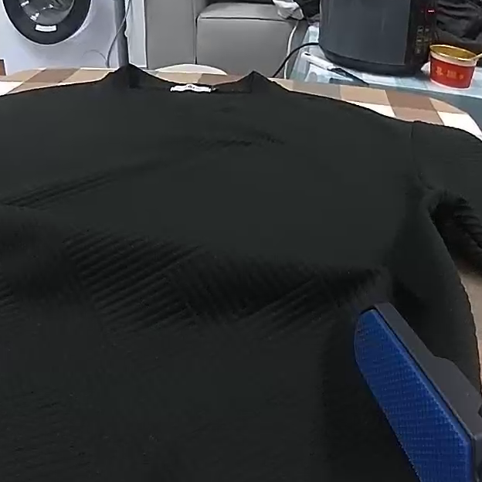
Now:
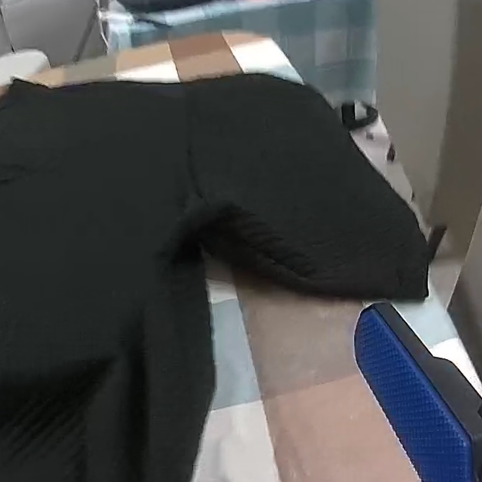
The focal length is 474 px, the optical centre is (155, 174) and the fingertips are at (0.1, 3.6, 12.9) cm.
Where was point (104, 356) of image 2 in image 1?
[367, 269]
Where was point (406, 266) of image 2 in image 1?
out of view
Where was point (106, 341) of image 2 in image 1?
[368, 261]
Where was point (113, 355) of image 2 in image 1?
[375, 270]
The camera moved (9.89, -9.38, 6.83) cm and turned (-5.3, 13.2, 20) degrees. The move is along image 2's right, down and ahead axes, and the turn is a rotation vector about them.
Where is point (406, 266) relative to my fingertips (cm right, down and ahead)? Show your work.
In image 1: out of view, so can't triangulate
Depth by eye: about 24.2 cm
Right of the camera: about 14.5 cm
Down from the camera: about 5.3 cm
From the fingertips = (right, down, depth) - fingertips = (14.5, 5.3, 24.2) - (0.1, 3.6, 12.9) = (14.4, 1.7, 11.3) cm
Between the fingers? no
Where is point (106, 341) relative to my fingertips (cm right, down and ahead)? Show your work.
In image 1: (368, 261)
Lens distortion: noticeable, but triangulation still works here
Corrected for the turn = (368, 261) rotated by (5.3, -13.2, -20) degrees = (256, 159)
Parallax in y = 159 - 341 = -182 px
Pixels from centre = 159 - 174 = -15 px
Depth = (focal length * move down - pixels from centre * move ahead) / parallax = (474 * (-9.38) - (-15) * 6.83) / (-182) = (-4446.12 - (-102.45)) / (-182) = -4343.67 / (-182) = 23.9 cm
Right of the camera: about -2.6 cm
Down from the camera: about 8.8 cm
From the fingertips = (right, down, depth) - fingertips = (-2.6, 8.8, 23.9) - (0.1, 3.6, 12.9) = (-2.7, 5.2, 11.0) cm
Between the fingers? no
